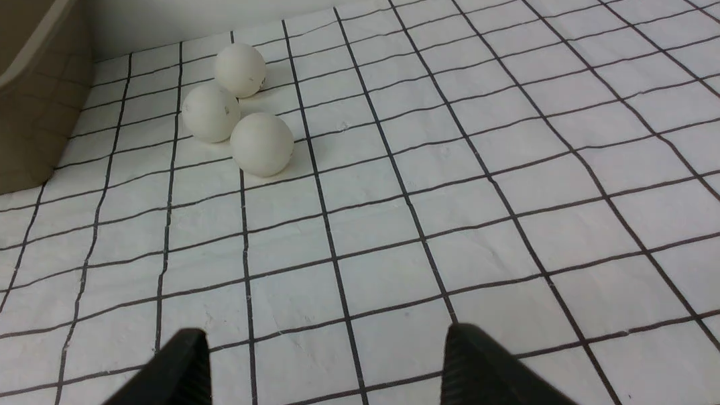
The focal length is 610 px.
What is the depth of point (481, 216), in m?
0.33
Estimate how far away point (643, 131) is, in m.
0.35
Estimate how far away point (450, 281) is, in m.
0.30
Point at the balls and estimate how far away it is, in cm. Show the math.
Position in the image: (263, 144)
Edges: (231, 134), (292, 154)
Size in pixels = sqrt((292 - 231)**2 + (154 - 134)**2) = 64 px
True size ~ 4.0 cm
Depth = focal length * true size / size in pixels = 610 * 4.0 / 64 = 38.1 cm
